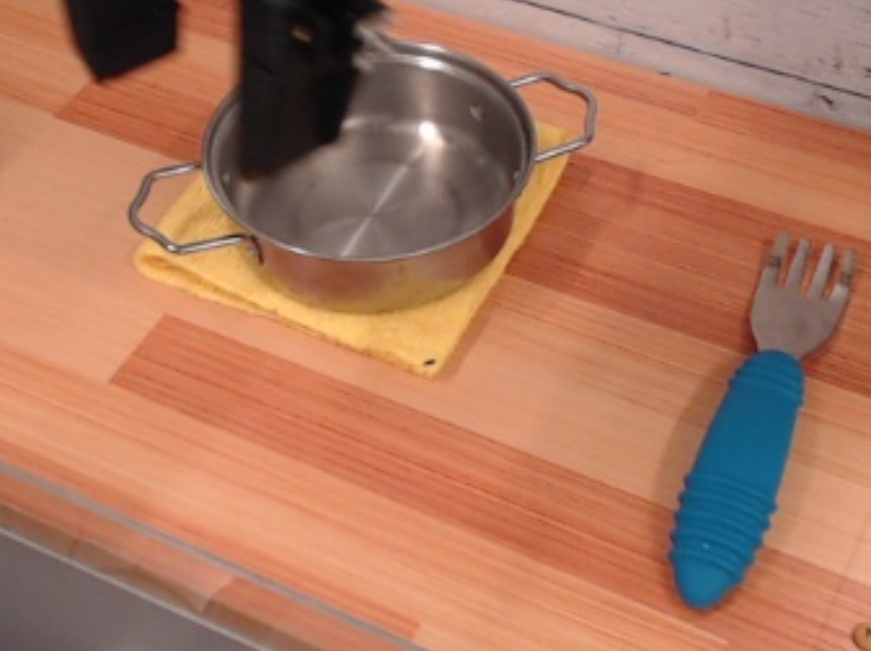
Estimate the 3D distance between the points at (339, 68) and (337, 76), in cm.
0.2
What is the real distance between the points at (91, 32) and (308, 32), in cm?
7.3
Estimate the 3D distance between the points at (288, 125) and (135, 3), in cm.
5.8
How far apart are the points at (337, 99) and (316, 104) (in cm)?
0.5
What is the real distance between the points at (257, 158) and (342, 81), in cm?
2.5
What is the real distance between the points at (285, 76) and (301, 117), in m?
0.026
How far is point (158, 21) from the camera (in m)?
0.382
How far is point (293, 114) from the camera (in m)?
0.342
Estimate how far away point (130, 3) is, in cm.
37.2
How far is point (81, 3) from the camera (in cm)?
36.1
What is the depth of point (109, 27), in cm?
37.1
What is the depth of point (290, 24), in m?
0.312
